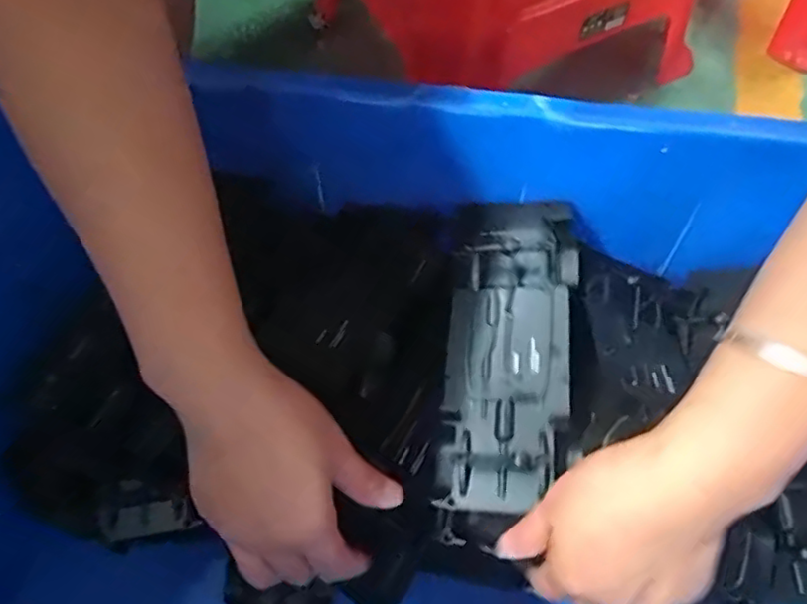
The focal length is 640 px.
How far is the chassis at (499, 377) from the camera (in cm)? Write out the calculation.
Edge pixels: (524, 202), (499, 513)
True span ≈ 18.3 cm
Apparent span = sqrt((524 - 499)^2 + (513 - 202)^2) = 312 px
Depth = focal length * true span / apparent span = 640 * 18.3 / 312 = 37.5 cm
